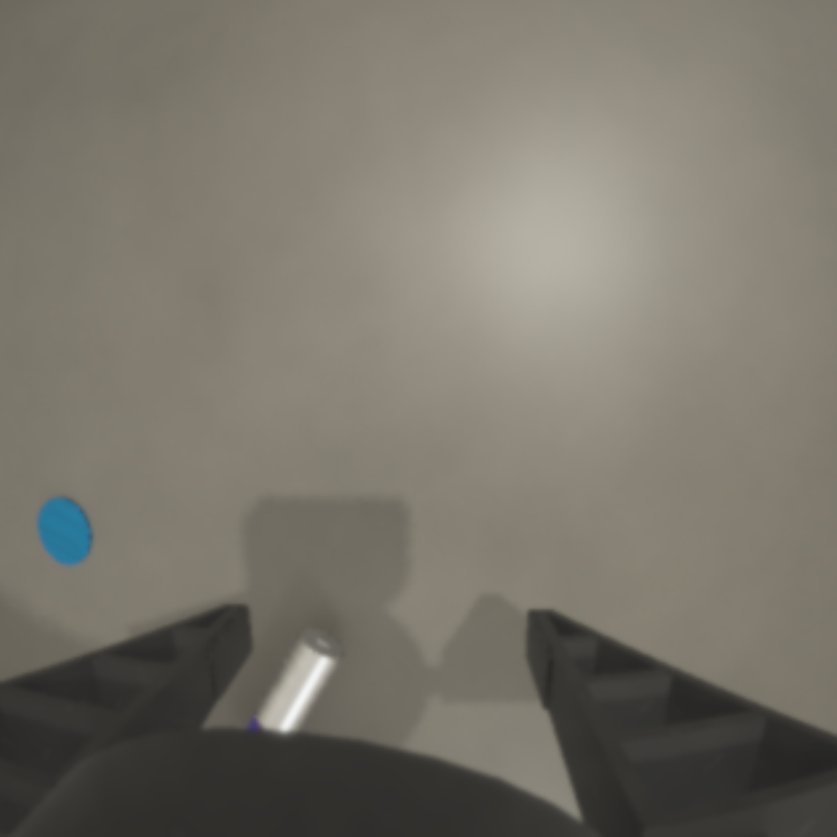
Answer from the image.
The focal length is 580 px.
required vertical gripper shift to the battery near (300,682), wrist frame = 2.9 centimeters down
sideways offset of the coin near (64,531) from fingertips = 10.8 centimeters to the left
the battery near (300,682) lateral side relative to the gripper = left
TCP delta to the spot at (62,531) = 10.9 centimeters to the left, 0.7 centimeters up, 4.2 centimeters forward
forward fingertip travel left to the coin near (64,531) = 4.2 centimeters
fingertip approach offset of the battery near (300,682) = 2.8 centimeters
